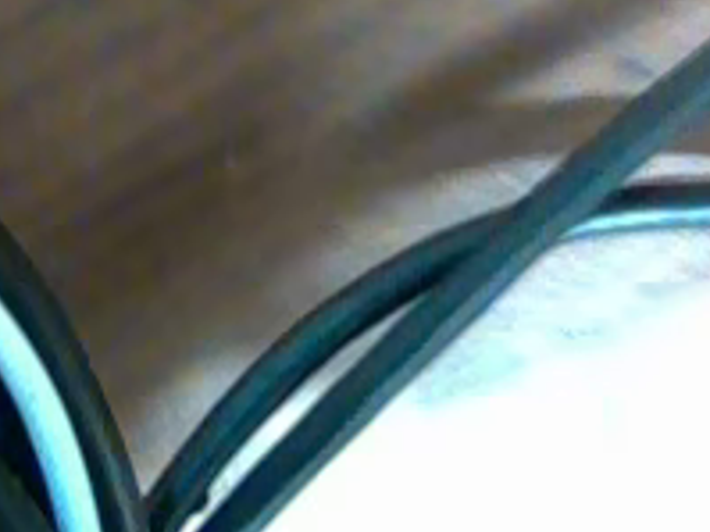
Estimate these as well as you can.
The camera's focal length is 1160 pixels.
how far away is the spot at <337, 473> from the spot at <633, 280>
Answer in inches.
1.4 inches.

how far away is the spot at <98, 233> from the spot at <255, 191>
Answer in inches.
0.6 inches.

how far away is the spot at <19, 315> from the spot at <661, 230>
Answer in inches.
2.5 inches.

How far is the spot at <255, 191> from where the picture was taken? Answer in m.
0.117 meters.

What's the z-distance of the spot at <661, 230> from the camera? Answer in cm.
12.1 centimeters.

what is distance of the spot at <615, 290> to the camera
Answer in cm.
12.3 centimeters.

